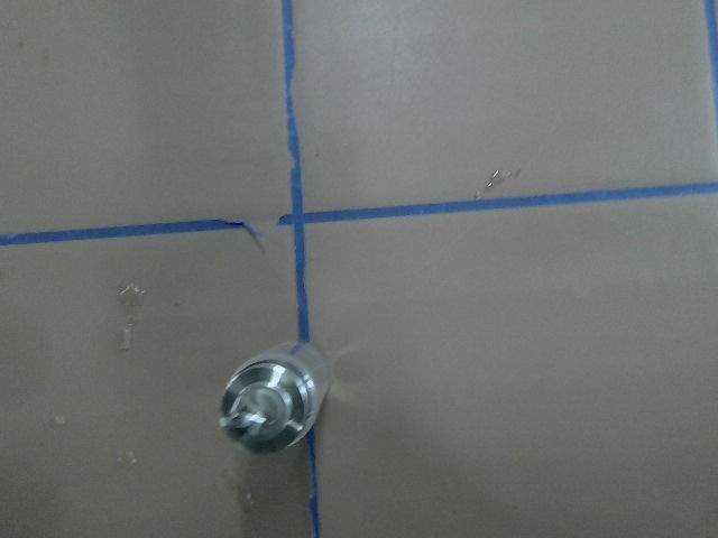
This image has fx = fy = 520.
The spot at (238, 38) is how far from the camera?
48.3cm

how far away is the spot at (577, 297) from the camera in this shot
47.8cm

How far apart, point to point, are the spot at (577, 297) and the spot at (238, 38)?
39.5cm

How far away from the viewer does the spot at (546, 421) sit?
47.1cm

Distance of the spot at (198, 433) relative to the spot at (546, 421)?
31.4cm

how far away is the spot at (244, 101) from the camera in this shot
48.0cm

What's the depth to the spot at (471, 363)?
47.2cm

